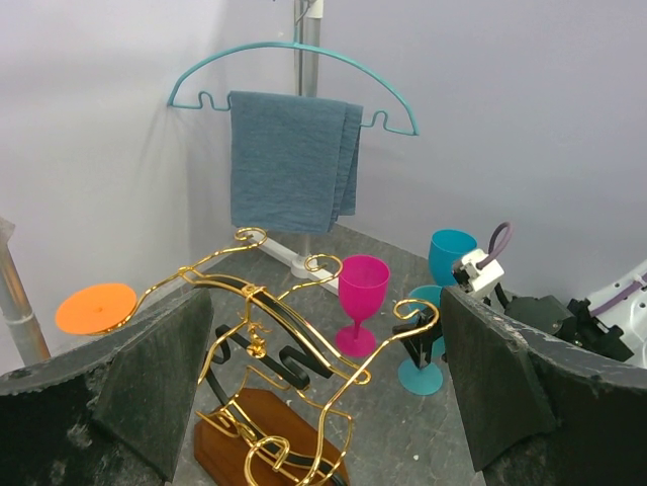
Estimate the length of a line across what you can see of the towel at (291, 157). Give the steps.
Physical span ≈ 23.1 cm
Endpoints: (286, 231), (297, 96)
Span in the image = √((297 - 286)² + (231 - 96)²) = 135 px
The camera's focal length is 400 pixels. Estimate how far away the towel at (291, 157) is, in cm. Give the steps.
Distance = focal length × physical span / span in the image = 400 × 23.1 / 135 = 68.4 cm
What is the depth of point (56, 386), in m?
0.066
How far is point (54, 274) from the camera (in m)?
0.592
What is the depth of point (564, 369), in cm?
7.3
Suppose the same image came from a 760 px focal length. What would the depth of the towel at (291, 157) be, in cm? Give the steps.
Distance = focal length × physical span / span in the image = 760 × 23.1 / 135 = 130.0 cm
